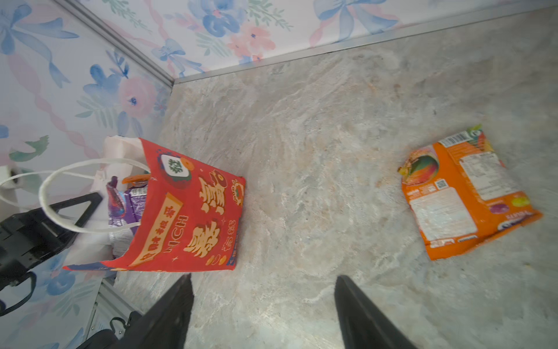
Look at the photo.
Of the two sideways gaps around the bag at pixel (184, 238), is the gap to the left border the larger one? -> No
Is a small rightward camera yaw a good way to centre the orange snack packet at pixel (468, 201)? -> Yes
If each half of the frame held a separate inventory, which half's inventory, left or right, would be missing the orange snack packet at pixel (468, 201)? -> Left
